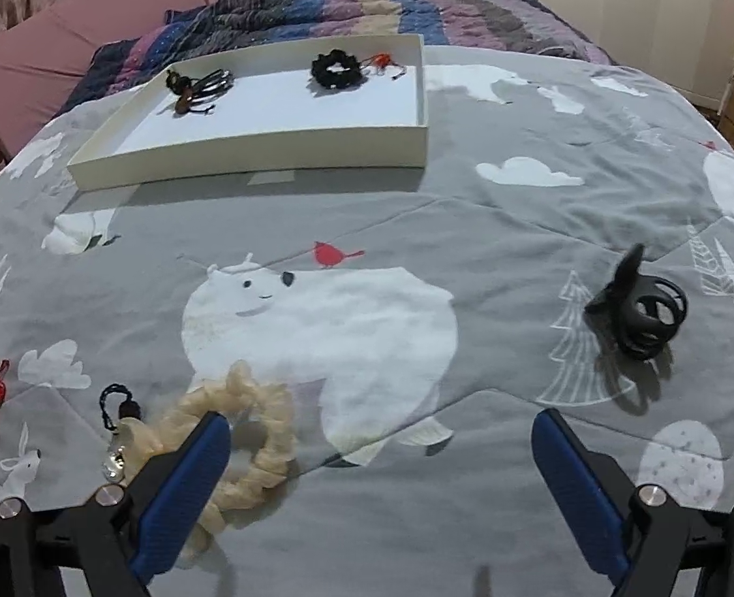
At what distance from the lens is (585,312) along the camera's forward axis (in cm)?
19.5

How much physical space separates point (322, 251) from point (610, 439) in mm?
186

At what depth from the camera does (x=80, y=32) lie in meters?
1.246

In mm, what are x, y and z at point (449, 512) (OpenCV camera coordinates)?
(33, 86, 144)

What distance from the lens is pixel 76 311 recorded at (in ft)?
0.735

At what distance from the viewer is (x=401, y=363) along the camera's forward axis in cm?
18.8

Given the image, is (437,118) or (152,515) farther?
(437,118)

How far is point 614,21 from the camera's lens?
160.5 cm

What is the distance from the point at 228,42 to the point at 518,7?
1306mm

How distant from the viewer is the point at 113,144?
354mm

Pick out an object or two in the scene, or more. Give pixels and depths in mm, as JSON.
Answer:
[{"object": "cream scrunchie", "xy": [241, 445], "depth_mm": 168}, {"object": "black hair clip", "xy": [639, 314], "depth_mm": 156}]

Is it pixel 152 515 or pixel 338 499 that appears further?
pixel 338 499

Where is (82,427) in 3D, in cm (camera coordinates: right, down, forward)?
(-15.8, 7.1, 17.4)

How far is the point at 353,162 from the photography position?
0.280 metres

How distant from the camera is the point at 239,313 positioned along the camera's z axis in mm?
212

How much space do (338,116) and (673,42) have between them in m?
2.711

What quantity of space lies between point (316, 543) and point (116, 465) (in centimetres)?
10.8

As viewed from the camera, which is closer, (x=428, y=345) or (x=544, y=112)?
(x=428, y=345)
